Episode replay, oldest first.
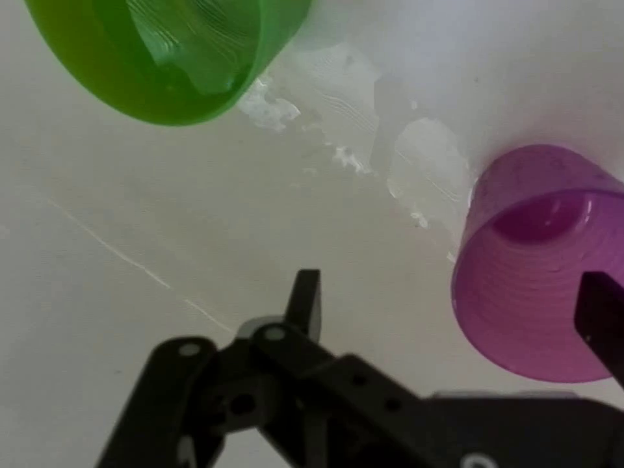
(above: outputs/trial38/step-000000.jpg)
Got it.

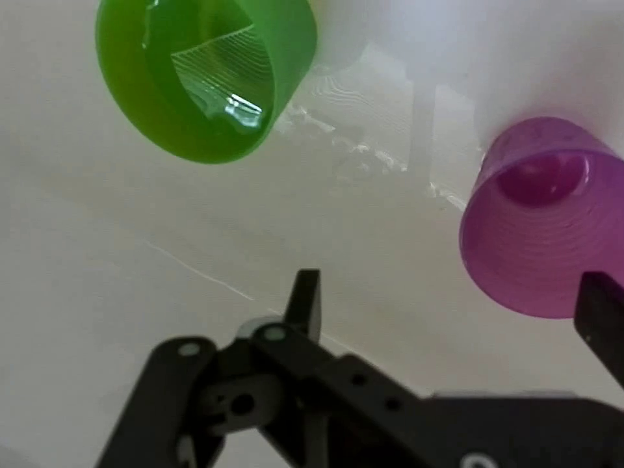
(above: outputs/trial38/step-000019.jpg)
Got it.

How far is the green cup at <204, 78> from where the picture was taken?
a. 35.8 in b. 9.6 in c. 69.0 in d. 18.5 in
b. 9.6 in
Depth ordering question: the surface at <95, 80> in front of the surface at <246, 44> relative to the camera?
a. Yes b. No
b. No
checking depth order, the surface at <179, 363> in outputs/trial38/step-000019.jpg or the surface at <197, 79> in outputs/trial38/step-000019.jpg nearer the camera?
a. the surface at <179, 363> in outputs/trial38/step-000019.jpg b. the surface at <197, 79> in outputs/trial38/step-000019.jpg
a. the surface at <179, 363> in outputs/trial38/step-000019.jpg
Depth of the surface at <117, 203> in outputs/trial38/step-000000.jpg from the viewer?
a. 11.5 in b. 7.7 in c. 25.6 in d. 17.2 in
a. 11.5 in
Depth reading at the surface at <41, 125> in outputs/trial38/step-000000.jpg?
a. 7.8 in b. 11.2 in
b. 11.2 in
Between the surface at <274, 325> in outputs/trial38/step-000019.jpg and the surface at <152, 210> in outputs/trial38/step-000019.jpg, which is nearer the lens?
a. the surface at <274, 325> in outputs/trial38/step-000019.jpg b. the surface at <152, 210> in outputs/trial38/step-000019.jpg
a. the surface at <274, 325> in outputs/trial38/step-000019.jpg
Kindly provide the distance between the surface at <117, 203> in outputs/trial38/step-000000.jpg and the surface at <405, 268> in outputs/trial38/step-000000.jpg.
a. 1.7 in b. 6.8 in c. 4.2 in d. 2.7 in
b. 6.8 in
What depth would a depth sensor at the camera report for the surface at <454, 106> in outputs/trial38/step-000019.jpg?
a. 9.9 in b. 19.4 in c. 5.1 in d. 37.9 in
a. 9.9 in
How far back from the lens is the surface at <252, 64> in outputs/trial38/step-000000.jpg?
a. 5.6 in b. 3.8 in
a. 5.6 in
